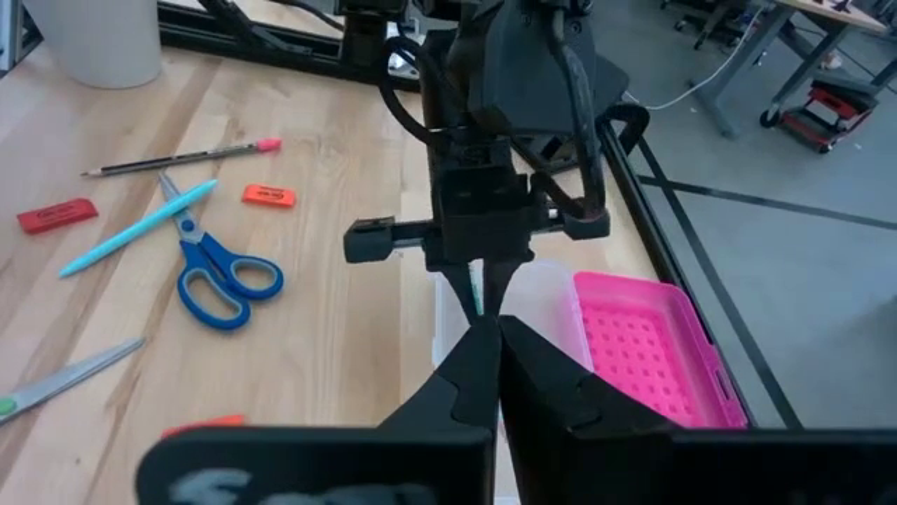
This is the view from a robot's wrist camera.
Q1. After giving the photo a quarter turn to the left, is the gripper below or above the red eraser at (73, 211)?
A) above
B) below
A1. A)

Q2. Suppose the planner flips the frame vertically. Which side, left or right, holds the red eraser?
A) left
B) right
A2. A)

